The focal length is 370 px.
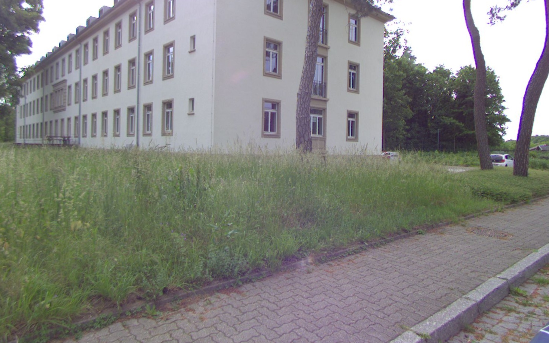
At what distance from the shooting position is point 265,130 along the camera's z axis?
72.2ft

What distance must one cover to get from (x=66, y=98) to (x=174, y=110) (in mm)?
25525

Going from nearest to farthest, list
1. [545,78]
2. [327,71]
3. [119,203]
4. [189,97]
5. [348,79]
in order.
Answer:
[119,203] → [545,78] → [189,97] → [327,71] → [348,79]

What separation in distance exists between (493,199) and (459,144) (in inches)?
2504

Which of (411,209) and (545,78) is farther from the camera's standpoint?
(545,78)

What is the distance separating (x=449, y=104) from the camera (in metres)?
66.5

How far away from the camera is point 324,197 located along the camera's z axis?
6.46 meters

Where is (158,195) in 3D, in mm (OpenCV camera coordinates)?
(-1535, 299, 4861)

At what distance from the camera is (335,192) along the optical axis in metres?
7.15

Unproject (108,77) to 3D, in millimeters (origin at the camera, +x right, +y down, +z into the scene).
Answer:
(-14315, -7759, 30700)

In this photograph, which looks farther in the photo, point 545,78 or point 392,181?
point 545,78

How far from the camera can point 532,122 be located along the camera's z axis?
1508 cm

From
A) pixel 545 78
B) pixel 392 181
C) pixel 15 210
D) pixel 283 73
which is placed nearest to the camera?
pixel 15 210

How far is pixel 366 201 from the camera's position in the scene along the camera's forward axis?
22.0 ft

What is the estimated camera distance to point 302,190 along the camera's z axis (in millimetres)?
5894

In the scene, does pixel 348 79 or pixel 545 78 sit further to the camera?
pixel 348 79

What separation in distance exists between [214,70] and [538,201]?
14663 mm

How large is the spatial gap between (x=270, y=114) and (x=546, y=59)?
613 inches

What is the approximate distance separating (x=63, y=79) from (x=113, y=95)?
15.6 m

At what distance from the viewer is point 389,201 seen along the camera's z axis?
7177 mm

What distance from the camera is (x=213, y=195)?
5.25m

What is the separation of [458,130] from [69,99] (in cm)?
6092

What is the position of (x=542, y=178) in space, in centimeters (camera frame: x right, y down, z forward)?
(1033, 22, 1494)
